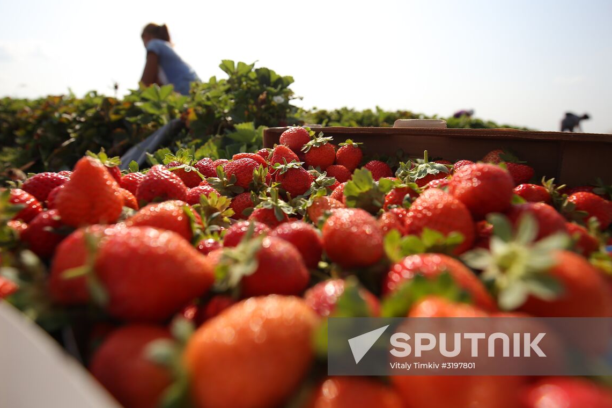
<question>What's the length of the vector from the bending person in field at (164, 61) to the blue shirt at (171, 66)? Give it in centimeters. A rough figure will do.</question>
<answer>around 7 centimeters</answer>
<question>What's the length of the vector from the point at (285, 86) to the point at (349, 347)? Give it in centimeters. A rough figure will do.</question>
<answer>around 236 centimeters</answer>
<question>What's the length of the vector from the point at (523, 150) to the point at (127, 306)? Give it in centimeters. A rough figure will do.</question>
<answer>around 151 centimeters</answer>
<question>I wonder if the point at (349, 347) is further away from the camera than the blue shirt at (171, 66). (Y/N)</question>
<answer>N</answer>
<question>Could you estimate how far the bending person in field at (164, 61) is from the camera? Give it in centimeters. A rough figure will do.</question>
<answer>around 399 centimeters</answer>
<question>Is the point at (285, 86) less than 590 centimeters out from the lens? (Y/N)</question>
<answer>Y</answer>
